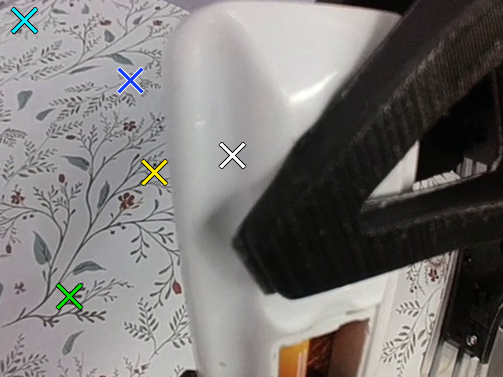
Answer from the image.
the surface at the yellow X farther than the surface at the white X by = 30.6 centimetres
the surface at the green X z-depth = 27.5 centimetres
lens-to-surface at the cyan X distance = 43.9 centimetres
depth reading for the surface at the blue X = 41.8 centimetres
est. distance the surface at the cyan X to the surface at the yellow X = 33.3 centimetres
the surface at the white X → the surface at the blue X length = 41.0 centimetres
